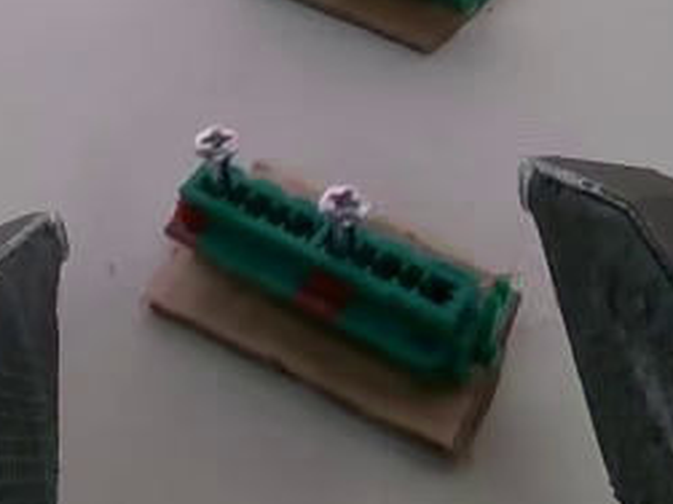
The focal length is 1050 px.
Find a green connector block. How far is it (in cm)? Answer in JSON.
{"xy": [387, 293], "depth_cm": 13.4}
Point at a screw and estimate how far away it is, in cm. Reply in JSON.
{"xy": [344, 210], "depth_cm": 14.1}
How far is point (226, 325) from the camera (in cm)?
14.7
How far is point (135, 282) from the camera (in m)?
0.156
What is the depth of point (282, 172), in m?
0.168
